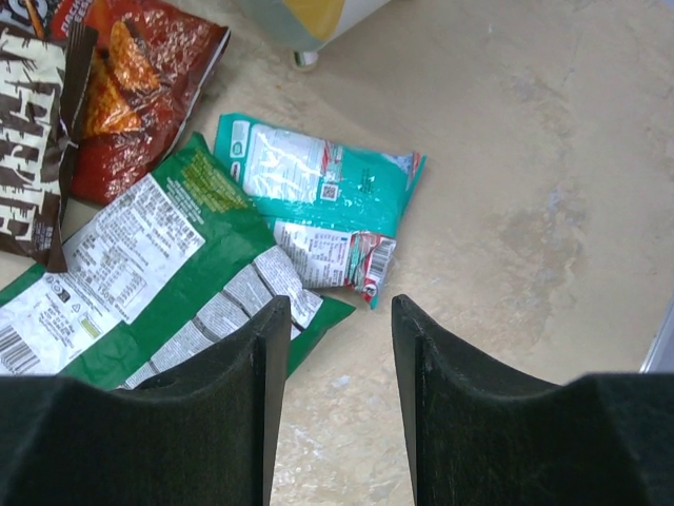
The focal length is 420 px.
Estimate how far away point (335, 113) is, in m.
0.36
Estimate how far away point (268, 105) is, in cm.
35.2
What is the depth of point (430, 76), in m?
0.38
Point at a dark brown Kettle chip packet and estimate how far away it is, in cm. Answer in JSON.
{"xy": [43, 74], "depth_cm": 27.9}
